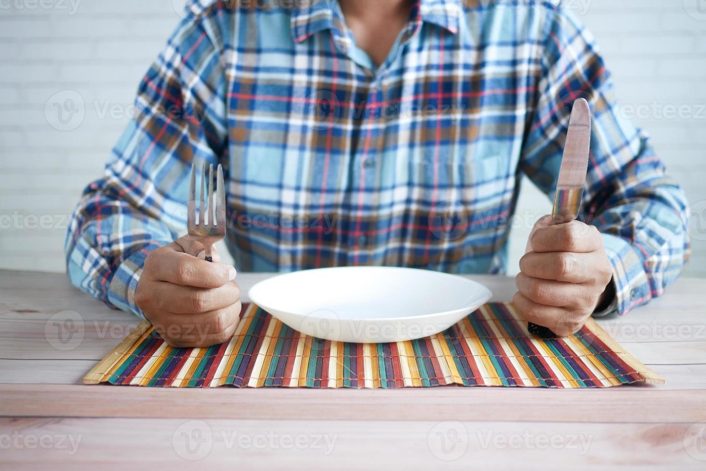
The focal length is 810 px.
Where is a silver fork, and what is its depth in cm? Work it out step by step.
Location: (207, 210)
Endpoints: (204, 163), (207, 261)
Size in the image = √((207 − 204)² + (261 − 163)²) = 98 px
Physical size ≈ 8.3 cm
Distance = focal length × physical size / size in the image = 810 × 8.3 / 98 = 68.6 cm
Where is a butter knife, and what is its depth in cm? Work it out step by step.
Location: (570, 179)
Endpoints: (540, 335), (585, 100)
Size in the image = √((585 − 540)² + (335 − 100)²) = 239 px
Physical size ≈ 19.9 cm
Distance = focal length × physical size / size in the image = 810 × 19.9 / 239 = 67.4 cm
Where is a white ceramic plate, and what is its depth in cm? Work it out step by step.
Location: (368, 303)
Endpoints: (250, 299), (485, 301)
Size in the image = √((485 − 250)² + (301 − 299)²) = 235 px
Physical size ≈ 21.6 cm
Distance = focal length × physical size / size in the image = 810 × 21.6 / 235 = 74.5 cm
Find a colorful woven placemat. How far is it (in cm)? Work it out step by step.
Location: (380, 362)
Endpoints: (83, 379), (651, 371)
Size in the image = √((651 − 83)² + (379 − 371)²) = 568 px
Physical size ≈ 45.4 cm
Distance = focal length × physical size / size in the image = 810 × 45.4 / 568 = 64.7 cm
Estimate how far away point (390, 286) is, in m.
0.78
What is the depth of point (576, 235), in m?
0.69
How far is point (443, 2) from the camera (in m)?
0.98
